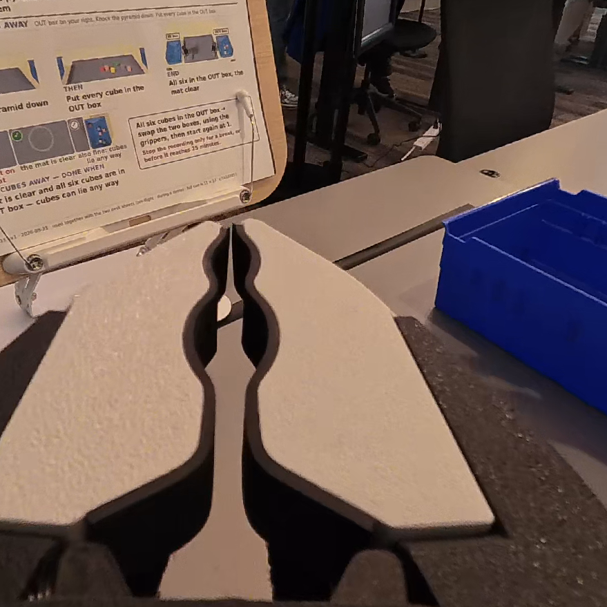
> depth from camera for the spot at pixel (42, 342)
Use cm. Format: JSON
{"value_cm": 8.5}
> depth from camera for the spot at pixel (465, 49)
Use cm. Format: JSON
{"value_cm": 126.4}
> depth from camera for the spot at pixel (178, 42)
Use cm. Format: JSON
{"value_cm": 42.4}
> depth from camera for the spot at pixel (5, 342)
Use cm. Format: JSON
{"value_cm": 48.5}
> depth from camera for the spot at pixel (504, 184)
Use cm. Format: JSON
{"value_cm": 92.5}
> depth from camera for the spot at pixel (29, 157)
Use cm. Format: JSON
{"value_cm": 35.9}
